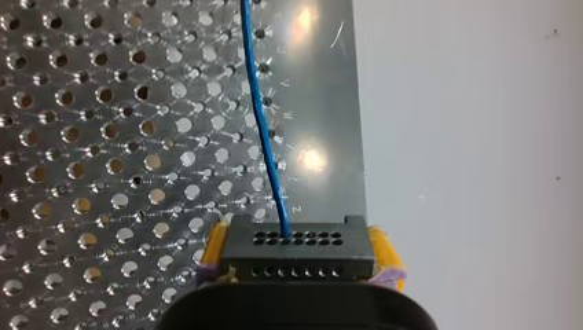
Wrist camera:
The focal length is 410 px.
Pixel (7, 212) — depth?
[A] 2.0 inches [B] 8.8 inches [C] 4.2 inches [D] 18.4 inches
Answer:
[B]
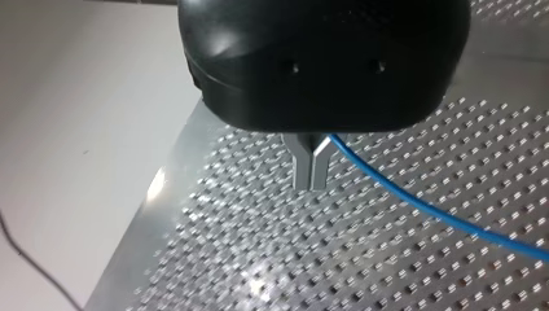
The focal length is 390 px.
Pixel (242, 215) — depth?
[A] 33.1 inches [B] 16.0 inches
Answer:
[B]
